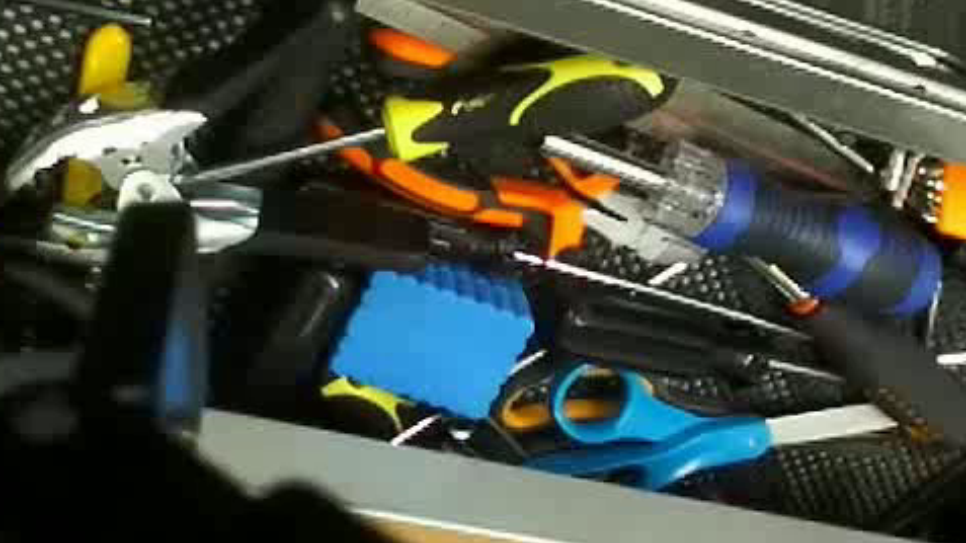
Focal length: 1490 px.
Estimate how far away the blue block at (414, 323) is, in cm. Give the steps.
Real size ≈ 6.1 cm
Edge pixels: (359, 304), (518, 359)
Size in pixels = sqrt((518 - 359)^2 + (359 - 304)^2) = 168 px
Distance = focal length * real size / size in pixels = 1490 * 6.1 / 168 = 54.1 cm
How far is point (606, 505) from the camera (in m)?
0.540
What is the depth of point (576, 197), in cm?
52.9
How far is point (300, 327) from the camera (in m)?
0.519
